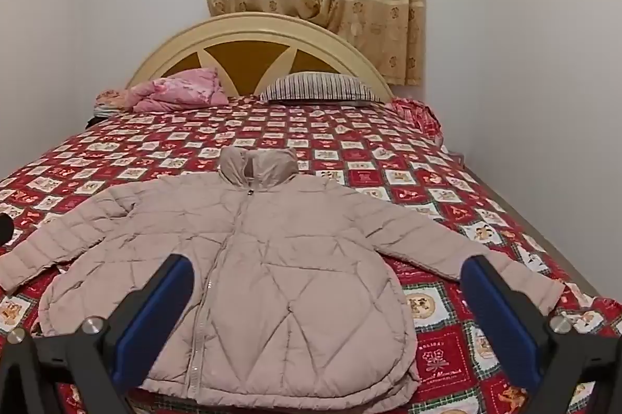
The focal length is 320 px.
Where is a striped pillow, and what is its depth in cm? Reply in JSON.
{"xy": [303, 86], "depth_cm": 168.0}
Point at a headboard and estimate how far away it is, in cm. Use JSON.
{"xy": [251, 49], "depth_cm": 187.1}
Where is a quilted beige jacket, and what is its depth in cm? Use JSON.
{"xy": [297, 317], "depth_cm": 35.8}
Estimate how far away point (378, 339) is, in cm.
32.9
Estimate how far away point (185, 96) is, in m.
1.532
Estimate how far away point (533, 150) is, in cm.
145.8
